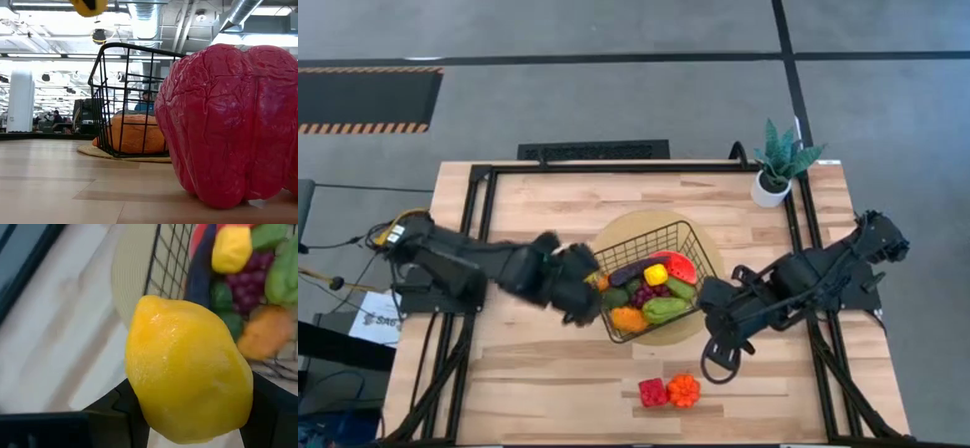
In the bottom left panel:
| the yellow lemon at (x=186, y=370)_width | 0.043 m. |
| max dimension of the yellow lemon at (x=186, y=370) | 0.062 m. |
